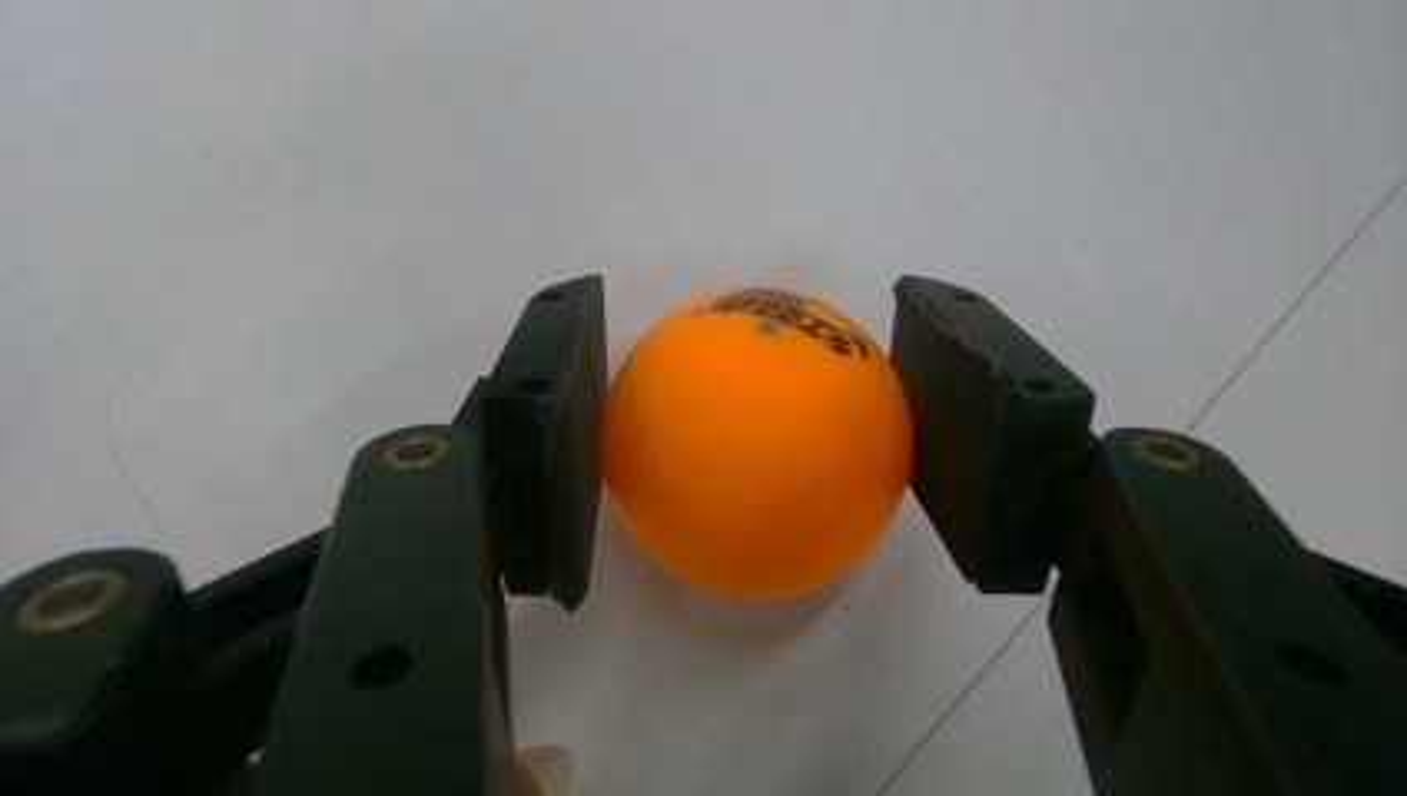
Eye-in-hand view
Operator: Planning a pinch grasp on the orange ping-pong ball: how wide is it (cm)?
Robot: 3.8 cm
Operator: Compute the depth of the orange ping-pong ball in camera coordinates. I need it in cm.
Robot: 7.9 cm
